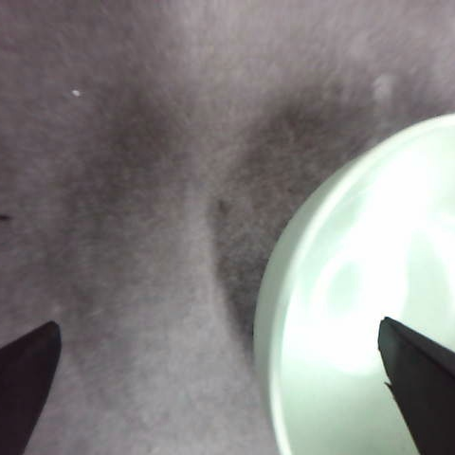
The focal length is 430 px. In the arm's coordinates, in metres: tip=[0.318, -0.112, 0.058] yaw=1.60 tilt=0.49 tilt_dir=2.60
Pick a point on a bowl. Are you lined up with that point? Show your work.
Bowl: pixel (405, 237)
Where the gripper would land: (197, 313)
Error right in the picture ~ 0.082 m
Error up in the picture ~ 0.027 m
Picture right, in the arm's axes = (cos(yaw), sin(yaw)) = (cos(1.60), sin(1.60)) = (-0.029, 1.000)
Picture up, in the arm's axes = (-sin(yaw), cos(yaw)) = (-1.000, -0.029)
Move = error right * picture right + error up * picture up = 0.082 * (-0.029, 1.000) + 0.027 * (-1.000, -0.029) = (-0.029, 0.081) m
Goal = tip + move = (0.318, -0.112) + (-0.029, 0.081) = (0.289, -0.031) m
Length of the move = sqrt((-0.029)**2 + 0.081**2) = 0.086 m
Lined up (within 0.02 m)? 0.086 >= 0.02, so no
